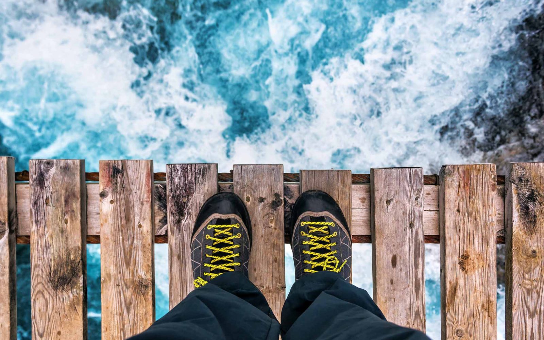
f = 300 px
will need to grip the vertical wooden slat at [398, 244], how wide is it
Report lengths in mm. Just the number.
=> 96
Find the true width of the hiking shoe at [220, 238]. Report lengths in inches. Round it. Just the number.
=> 4
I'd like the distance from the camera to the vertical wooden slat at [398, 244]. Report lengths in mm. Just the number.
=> 547
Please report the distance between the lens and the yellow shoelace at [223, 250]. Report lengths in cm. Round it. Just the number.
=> 55
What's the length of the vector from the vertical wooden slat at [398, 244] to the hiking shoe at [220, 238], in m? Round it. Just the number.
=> 0.33
